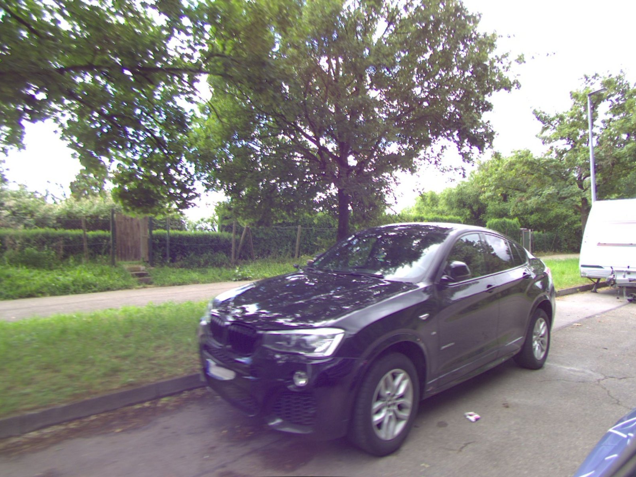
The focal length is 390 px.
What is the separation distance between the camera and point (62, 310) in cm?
798

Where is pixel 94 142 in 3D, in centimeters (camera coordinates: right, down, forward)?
(-389, -160, 671)

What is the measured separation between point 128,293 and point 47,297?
1.92 metres

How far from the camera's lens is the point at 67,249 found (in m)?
11.7

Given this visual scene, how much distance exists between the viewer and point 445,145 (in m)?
6.60

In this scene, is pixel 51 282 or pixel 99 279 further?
pixel 99 279

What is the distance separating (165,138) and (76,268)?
229 inches

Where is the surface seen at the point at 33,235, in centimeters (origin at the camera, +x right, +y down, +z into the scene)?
(-819, -7, 1109)

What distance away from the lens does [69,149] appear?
6971 mm

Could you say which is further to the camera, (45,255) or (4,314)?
(45,255)

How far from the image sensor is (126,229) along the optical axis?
40.5 feet

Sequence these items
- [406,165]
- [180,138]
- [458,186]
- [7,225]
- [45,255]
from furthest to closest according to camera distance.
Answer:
1. [458,186]
2. [7,225]
3. [45,255]
4. [406,165]
5. [180,138]

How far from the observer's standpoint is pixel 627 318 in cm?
730

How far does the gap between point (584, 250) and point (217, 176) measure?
9724 mm

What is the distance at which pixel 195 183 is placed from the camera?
8176mm

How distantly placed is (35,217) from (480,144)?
13.5 metres

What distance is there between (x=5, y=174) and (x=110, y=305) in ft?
31.4

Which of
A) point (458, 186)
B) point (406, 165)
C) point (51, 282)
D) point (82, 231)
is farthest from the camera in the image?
point (458, 186)

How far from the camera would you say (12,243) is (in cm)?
1075

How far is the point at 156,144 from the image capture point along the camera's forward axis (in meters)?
7.29

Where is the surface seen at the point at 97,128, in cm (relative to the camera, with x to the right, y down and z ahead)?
(-385, -184, 672)

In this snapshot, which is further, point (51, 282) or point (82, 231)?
point (82, 231)

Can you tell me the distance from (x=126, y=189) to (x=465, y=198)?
3403 centimetres
